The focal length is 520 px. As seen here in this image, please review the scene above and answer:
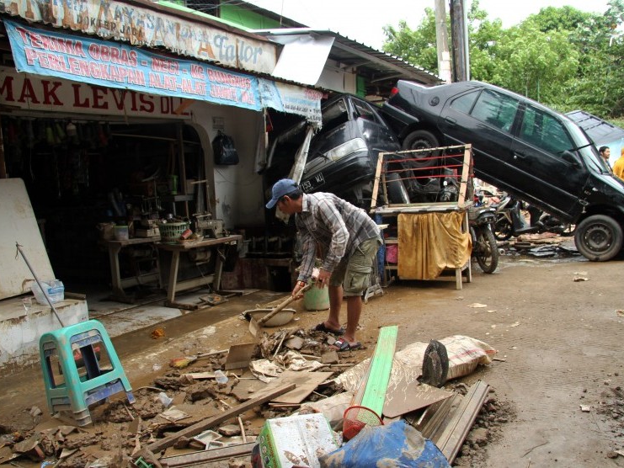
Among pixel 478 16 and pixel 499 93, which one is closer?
pixel 499 93

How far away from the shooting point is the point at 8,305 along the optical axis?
201 inches

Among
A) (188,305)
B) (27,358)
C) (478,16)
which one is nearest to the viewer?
(27,358)

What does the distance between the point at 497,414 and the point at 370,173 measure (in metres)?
4.96

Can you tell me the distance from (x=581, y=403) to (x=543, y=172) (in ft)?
18.6

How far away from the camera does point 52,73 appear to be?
4.44m

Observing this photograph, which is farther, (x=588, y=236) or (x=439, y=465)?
(x=588, y=236)

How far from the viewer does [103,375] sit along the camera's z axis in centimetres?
382

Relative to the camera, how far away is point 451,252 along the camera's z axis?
7124 mm

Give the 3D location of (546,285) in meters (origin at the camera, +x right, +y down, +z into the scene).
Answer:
(3.21, 0.71, 7.13)

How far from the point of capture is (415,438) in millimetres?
2403

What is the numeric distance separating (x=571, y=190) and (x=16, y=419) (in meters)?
8.00

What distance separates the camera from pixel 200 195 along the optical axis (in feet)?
27.9

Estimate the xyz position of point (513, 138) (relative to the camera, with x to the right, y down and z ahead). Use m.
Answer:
(3.33, -1.58, 8.64)

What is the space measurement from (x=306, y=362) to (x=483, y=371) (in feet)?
4.97

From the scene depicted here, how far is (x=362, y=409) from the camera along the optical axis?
10.2 ft

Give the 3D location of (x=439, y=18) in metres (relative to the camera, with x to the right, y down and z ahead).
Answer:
(2.87, -4.88, 11.79)

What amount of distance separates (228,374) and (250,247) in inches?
161

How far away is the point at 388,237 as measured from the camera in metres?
7.76

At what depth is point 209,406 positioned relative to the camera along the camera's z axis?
399cm

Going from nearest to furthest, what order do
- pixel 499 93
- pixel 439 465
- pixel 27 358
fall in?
pixel 439 465 → pixel 27 358 → pixel 499 93

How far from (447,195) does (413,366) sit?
15.2 feet

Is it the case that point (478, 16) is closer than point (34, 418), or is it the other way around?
point (34, 418)
